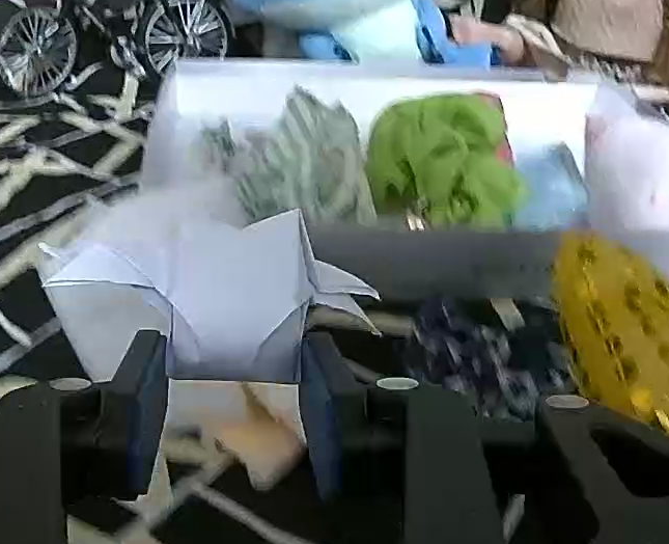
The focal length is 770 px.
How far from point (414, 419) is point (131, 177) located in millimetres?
325

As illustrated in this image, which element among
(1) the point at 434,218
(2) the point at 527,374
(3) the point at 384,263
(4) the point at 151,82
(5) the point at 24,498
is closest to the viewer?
(5) the point at 24,498

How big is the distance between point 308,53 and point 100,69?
0.155 meters

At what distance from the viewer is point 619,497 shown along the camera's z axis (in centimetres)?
7.5

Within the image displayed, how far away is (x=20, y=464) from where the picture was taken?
0.079m

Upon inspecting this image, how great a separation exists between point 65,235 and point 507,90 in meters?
0.310

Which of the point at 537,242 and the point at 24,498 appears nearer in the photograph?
the point at 24,498

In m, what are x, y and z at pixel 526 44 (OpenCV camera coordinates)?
(0.155, -0.175, 0.580)

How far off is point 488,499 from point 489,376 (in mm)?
158

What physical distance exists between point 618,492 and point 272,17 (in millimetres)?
456

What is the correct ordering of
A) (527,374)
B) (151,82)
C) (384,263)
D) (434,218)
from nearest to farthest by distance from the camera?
(527,374), (384,263), (434,218), (151,82)

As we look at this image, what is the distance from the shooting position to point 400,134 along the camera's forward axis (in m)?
0.364

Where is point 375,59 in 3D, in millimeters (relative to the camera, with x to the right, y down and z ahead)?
(29, -138, 495)

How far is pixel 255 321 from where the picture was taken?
14.4 cm

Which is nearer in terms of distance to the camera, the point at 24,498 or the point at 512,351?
the point at 24,498

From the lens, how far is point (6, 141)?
0.420 metres

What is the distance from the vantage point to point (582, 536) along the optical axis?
7.5cm

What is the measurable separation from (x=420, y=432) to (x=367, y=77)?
0.419 metres

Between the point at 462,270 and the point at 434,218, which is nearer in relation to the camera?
the point at 462,270

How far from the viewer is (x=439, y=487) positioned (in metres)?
0.080

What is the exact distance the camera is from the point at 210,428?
235 mm

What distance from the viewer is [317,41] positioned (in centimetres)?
50.2

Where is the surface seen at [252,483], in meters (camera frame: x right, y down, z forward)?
(-0.023, 0.063, 0.224)
